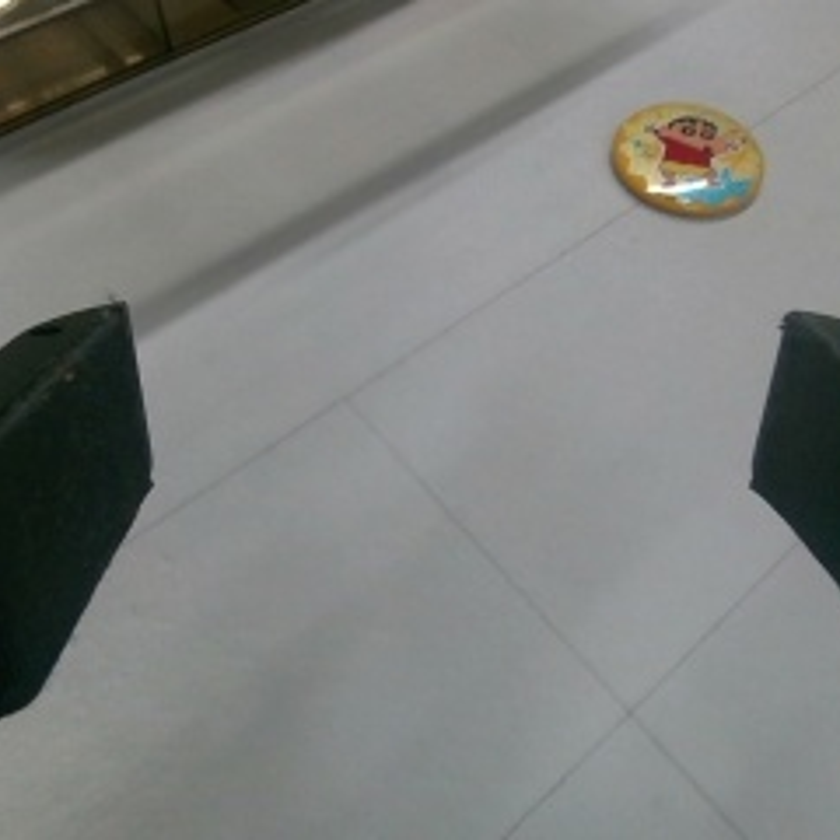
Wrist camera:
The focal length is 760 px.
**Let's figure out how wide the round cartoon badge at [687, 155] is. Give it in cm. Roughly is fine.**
approximately 4 centimeters

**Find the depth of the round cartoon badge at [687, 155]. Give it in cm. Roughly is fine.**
approximately 22 centimeters

